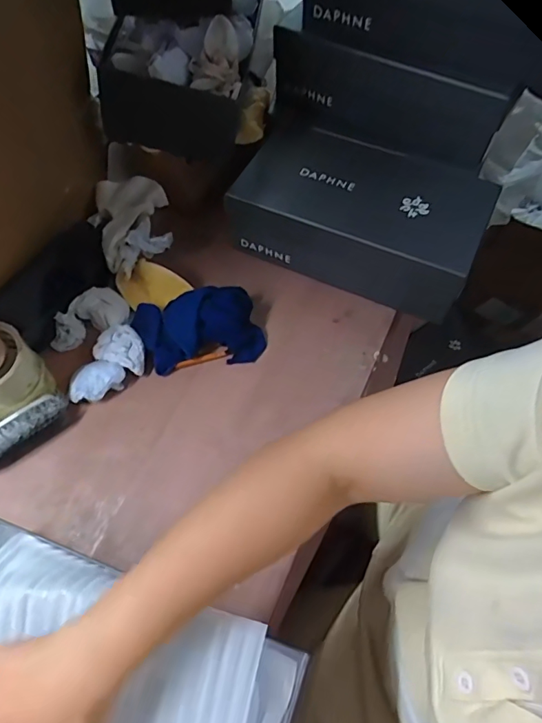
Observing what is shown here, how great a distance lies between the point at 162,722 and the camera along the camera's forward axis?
358 millimetres

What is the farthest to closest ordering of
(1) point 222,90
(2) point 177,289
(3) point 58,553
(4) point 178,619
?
(2) point 177,289 > (1) point 222,90 > (3) point 58,553 > (4) point 178,619

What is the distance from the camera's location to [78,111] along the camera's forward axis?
57.6cm

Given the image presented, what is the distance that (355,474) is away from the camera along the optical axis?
0.326 metres

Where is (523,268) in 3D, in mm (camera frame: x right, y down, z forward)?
(613, -226, 1210)

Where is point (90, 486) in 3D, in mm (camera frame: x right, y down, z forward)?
(-191, 133, 524)

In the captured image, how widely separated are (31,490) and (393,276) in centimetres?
46.7

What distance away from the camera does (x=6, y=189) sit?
0.593 metres

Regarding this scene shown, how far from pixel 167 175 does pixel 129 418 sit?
314mm

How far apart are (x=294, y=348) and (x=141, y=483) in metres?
0.237

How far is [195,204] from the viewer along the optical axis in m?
0.667

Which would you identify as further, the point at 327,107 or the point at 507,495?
the point at 327,107

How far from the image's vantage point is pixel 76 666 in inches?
11.90

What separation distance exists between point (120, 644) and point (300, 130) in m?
0.635

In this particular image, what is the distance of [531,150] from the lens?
98.6 centimetres

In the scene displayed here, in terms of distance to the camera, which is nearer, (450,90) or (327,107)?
(450,90)

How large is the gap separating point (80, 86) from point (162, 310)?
0.265m

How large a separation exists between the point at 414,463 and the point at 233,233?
1.458 feet

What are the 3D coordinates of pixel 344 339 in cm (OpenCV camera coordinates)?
(9.1, -2.7, 61.6)

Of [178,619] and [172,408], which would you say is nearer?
[178,619]

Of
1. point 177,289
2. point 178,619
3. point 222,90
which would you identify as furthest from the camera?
point 177,289

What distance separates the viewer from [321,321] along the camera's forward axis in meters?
0.629

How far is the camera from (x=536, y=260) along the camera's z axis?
1179 mm
